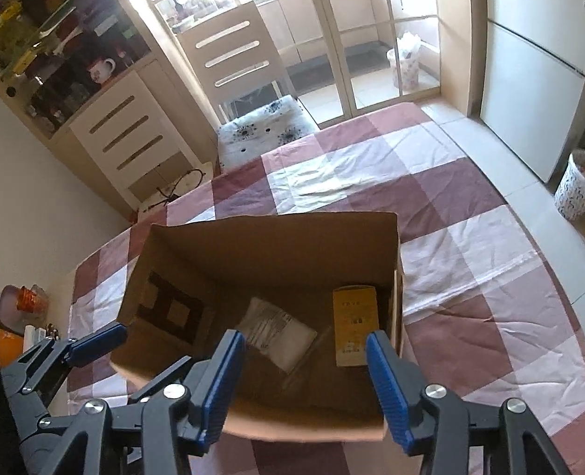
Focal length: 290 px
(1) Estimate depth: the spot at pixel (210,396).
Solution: The camera is 7.7 cm from the spot at pixel (210,396).
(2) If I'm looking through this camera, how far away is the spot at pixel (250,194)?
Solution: Close to 47.5 cm.
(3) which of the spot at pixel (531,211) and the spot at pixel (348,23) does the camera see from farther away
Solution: The spot at pixel (348,23).
